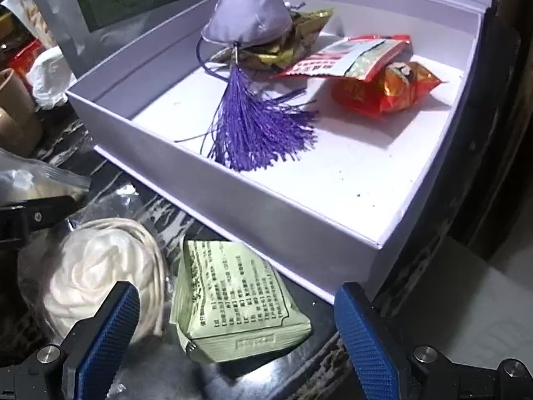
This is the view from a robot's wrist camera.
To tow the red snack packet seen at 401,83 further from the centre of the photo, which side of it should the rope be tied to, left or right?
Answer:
right
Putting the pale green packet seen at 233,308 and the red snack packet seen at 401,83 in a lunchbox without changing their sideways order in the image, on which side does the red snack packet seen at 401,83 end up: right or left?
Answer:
right
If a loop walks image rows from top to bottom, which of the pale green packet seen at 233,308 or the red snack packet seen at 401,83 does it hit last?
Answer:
the pale green packet
